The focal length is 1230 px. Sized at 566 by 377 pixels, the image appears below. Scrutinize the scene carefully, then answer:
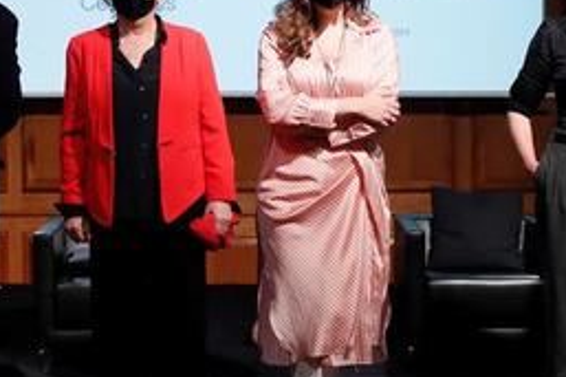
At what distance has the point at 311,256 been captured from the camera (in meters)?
3.36

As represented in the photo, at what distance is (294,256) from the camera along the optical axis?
337 cm

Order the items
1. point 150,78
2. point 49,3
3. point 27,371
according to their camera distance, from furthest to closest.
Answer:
point 49,3
point 27,371
point 150,78

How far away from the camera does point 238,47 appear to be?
6282mm

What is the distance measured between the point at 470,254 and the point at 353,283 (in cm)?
196

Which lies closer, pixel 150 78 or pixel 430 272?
pixel 150 78

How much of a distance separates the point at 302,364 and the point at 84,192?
77 cm

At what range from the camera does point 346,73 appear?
3.35 m

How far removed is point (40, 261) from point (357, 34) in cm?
211

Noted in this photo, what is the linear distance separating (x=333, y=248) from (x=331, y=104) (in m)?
0.39

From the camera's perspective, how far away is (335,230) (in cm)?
336

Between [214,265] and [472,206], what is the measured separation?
196cm

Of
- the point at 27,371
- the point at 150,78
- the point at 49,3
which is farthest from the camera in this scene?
the point at 49,3

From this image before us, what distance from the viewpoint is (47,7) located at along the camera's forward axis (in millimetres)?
6178

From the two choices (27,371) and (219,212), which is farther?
(27,371)

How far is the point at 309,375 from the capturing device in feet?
11.3

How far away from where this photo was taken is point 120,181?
3.19 meters

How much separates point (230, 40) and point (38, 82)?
1.00 metres

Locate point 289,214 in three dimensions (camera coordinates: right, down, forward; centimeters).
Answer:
(2, 7, 335)

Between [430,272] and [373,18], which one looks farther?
[430,272]

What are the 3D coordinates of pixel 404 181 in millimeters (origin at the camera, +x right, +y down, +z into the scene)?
(665, -37, 6818)

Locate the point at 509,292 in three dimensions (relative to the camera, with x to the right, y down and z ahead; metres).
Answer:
(0.90, 0.41, 4.94)

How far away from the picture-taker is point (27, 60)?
623cm
